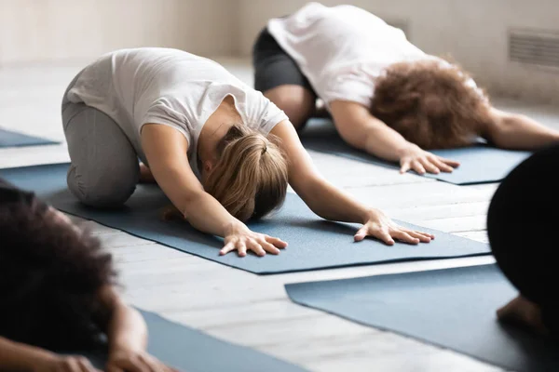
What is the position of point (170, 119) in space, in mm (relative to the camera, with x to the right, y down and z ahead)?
(-319, -194, 3878)

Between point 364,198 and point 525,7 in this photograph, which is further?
point 525,7

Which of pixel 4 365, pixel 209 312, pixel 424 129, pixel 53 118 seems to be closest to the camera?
pixel 4 365

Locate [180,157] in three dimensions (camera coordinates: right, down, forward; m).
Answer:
(-0.28, -0.08, 3.77)

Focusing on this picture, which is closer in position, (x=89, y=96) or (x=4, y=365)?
(x=4, y=365)

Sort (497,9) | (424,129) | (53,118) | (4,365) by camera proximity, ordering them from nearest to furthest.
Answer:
(4,365), (424,129), (53,118), (497,9)

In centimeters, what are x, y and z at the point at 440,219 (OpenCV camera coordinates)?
(51, 11, 420)

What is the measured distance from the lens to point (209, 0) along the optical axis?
1234 cm

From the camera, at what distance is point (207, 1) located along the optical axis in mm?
12319

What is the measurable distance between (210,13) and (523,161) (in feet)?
33.0

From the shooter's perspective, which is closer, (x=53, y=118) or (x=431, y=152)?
(x=431, y=152)

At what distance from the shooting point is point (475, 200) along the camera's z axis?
15.0ft

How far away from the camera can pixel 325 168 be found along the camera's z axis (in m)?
5.40

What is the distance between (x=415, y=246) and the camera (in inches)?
144

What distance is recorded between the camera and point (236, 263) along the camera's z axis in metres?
3.44

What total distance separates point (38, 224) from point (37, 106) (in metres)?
5.54

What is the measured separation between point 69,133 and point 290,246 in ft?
3.75

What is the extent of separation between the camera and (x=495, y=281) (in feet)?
10.6

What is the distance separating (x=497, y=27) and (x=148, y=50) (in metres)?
4.41

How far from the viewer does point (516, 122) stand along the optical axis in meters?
5.85

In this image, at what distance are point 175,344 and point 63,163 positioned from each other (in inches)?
115

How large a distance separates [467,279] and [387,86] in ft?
8.39

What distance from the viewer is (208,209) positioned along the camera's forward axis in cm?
369
